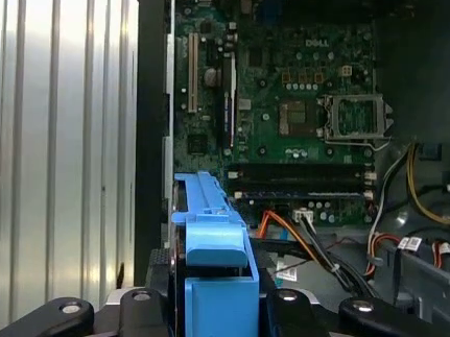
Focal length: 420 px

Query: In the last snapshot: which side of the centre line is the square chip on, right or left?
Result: right
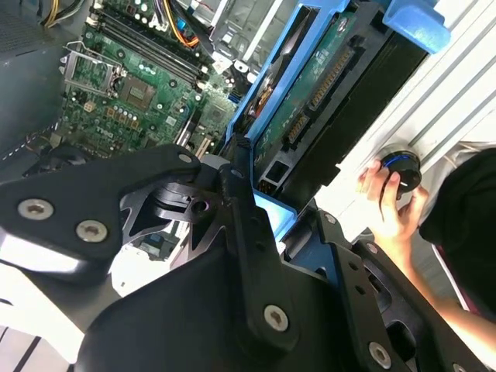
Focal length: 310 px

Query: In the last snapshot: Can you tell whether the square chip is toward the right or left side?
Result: left
